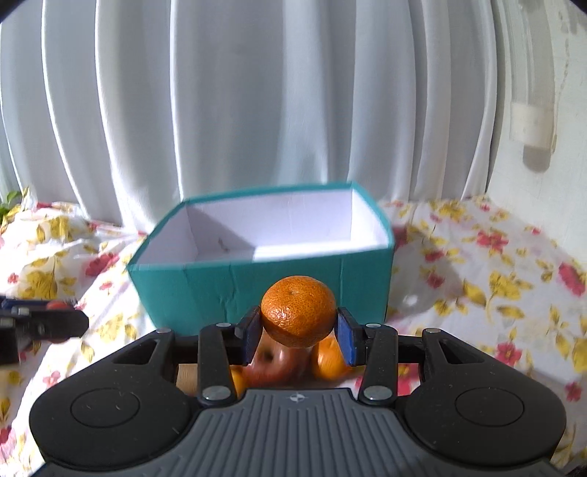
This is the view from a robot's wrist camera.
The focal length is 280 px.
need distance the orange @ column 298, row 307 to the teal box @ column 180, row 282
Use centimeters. 18.3
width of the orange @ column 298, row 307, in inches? 1.4
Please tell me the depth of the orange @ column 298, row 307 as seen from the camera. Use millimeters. 121
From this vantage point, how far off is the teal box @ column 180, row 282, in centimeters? 25.9
